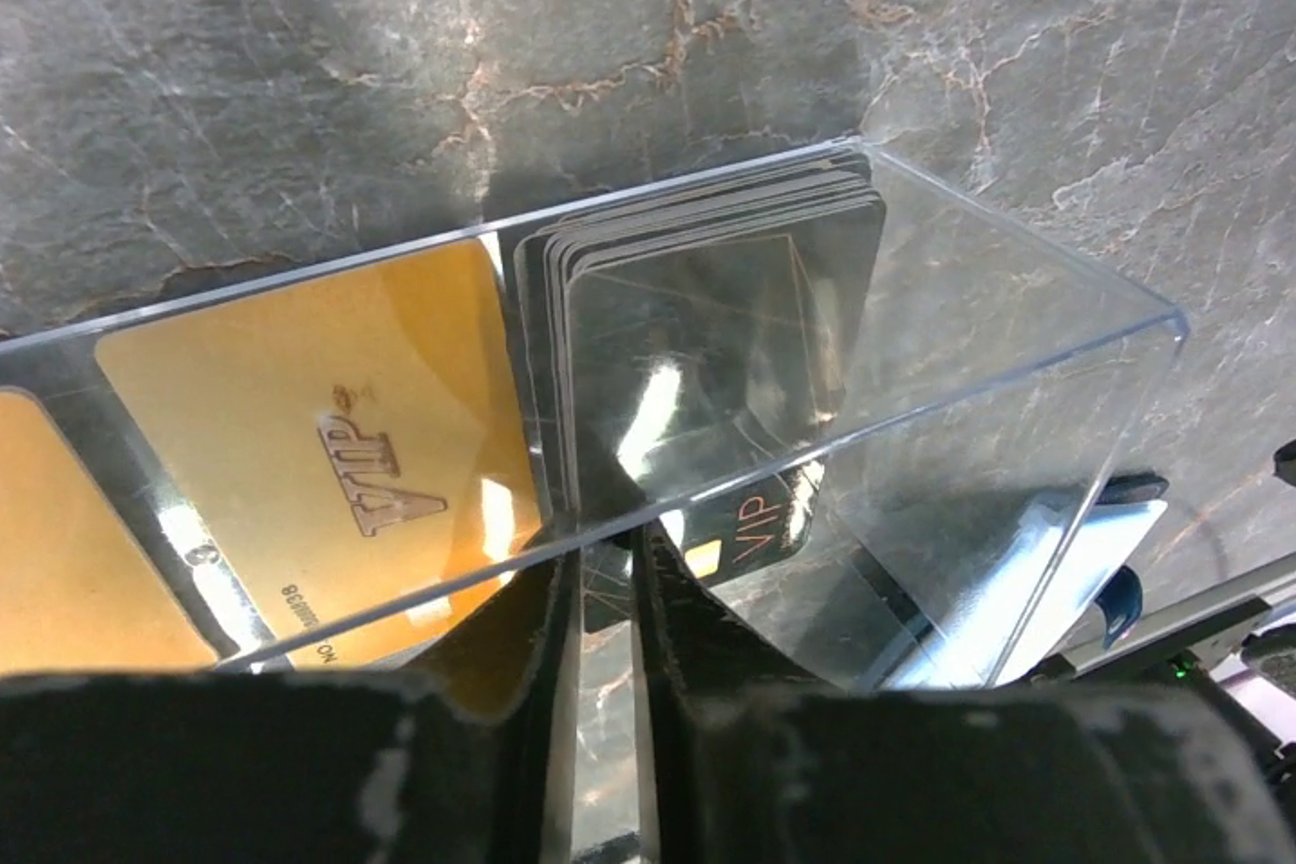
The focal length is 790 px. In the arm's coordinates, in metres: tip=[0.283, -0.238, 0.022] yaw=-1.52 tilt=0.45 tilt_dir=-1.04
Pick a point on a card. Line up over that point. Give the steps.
Card: pixel (315, 394)
Where the gripper would land: (586, 494)
Offset right in the image ≈ -0.043 m
Offset up in the image ≈ 0.036 m
Image right, in the arm's axes = (cos(yaw), sin(yaw)) = (cos(-1.52), sin(-1.52)) = (0.051, -0.999)
Image up, in the arm's axes = (-sin(yaw), cos(yaw)) = (0.999, 0.051)
Move = offset right × image right + offset up × image up = -0.043 × (0.051, -0.999) + 0.036 × (0.999, 0.051) = (0.034, 0.045) m
Target = tip + move = (0.283, -0.238) + (0.034, 0.045) = (0.317, -0.193) m
Length of the move = √(0.034² + 0.045²) = 0.056 m
Lined up to begin with (within 0.02 m)? 0.056 ≥ 0.02, so no
